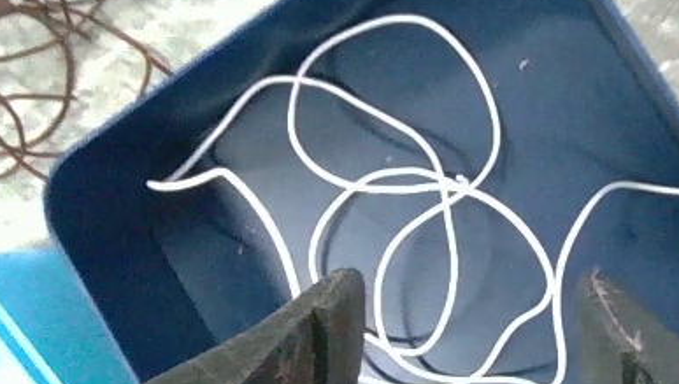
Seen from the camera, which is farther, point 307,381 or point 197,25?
point 197,25

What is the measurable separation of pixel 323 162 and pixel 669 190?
12.6 centimetres

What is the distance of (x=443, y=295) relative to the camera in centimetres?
27.5

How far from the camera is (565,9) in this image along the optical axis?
0.856ft

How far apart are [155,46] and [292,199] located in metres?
0.082

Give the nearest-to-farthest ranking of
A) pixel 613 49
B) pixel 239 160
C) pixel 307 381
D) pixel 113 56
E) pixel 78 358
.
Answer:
pixel 307 381
pixel 613 49
pixel 78 358
pixel 239 160
pixel 113 56

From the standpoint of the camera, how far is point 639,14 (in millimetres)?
255

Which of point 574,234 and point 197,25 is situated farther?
point 197,25

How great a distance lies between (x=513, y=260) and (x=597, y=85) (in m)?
0.069

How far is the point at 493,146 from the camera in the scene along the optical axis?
26.6 cm

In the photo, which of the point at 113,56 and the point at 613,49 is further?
the point at 113,56

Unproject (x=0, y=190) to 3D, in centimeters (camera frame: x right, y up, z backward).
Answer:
(-13.2, 0.1, -33.7)

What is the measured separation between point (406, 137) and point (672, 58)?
100 mm

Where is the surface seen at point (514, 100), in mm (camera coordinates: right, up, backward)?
(63, 33, -267)

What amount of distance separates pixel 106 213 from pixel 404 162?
0.345ft

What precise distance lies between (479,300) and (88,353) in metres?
0.137

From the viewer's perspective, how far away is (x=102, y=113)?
0.323 meters

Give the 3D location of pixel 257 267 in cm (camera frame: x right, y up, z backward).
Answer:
(-2.9, -2.8, -29.9)

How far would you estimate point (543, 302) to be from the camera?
26.2cm

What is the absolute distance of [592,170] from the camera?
0.257 m

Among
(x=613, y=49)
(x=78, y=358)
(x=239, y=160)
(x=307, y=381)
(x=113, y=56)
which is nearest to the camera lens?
(x=307, y=381)

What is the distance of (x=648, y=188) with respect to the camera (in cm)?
24.8

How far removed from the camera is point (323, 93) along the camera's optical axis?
0.953ft
